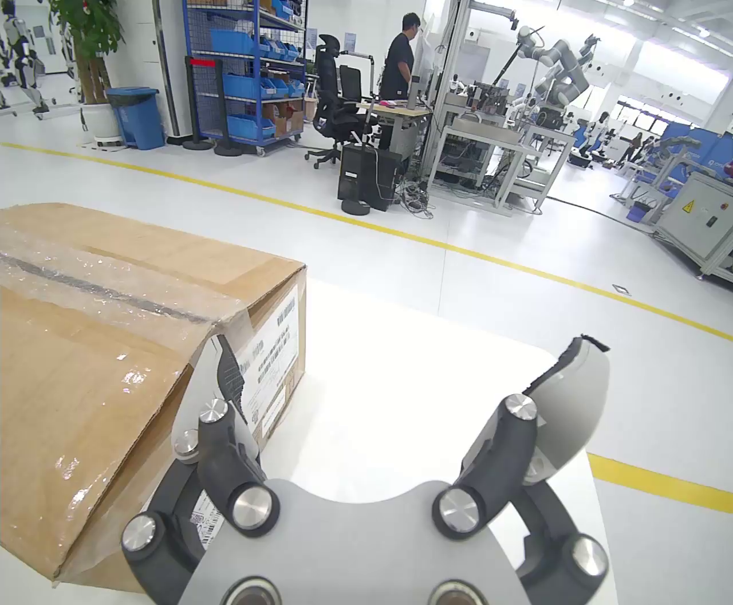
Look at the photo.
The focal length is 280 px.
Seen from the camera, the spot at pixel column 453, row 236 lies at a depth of 2.1m.
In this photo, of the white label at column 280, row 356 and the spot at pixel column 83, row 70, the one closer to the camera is the white label at column 280, row 356.
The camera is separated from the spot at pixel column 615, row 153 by 4.4m.
